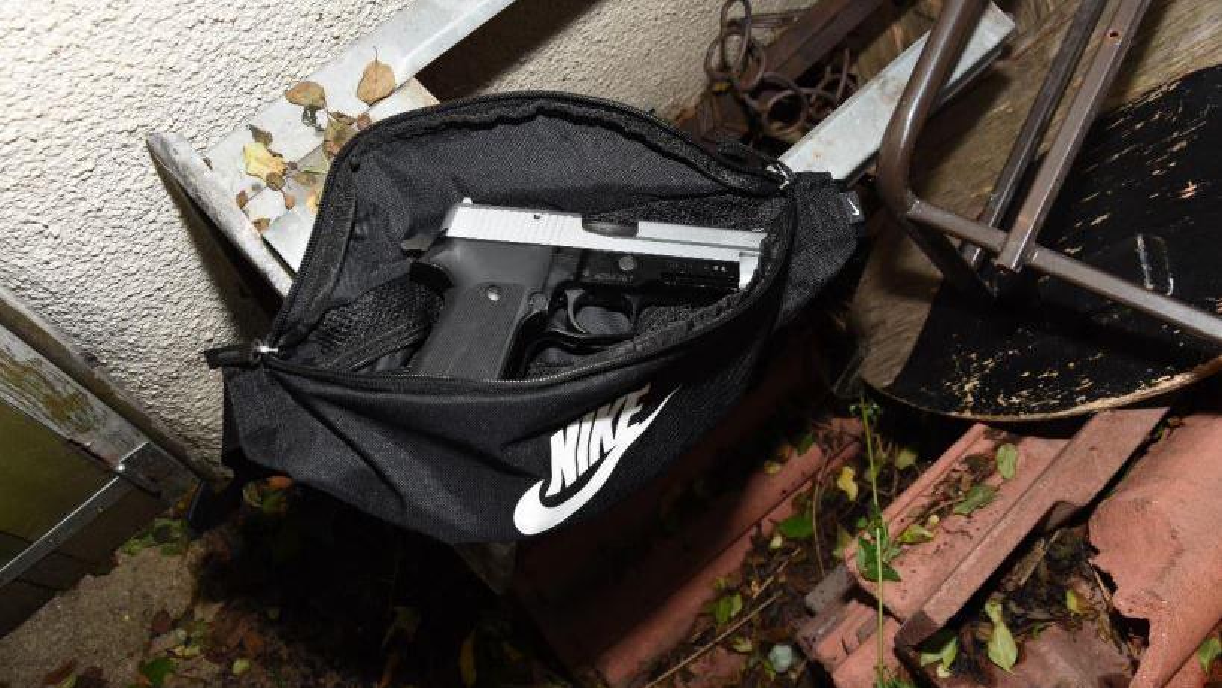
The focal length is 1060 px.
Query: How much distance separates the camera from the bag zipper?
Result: 53.9 centimetres
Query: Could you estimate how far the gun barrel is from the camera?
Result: 61.1 centimetres
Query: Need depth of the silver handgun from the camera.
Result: 61.0 centimetres
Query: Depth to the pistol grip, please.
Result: 58.9 centimetres
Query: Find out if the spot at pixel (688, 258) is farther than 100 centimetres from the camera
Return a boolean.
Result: false
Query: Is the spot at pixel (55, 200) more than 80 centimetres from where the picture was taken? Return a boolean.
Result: false
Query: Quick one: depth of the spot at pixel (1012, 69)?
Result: 79.1 centimetres
